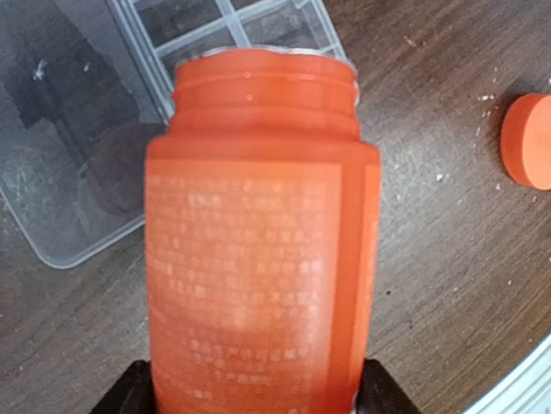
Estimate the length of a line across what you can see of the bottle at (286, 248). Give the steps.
Physical size ~ 4.5 cm
Opposite edges: (146, 248), (375, 248)
Apparent size = 375 - 146 = 229 px
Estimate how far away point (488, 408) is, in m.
0.231
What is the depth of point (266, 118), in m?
0.069
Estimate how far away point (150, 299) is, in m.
0.078
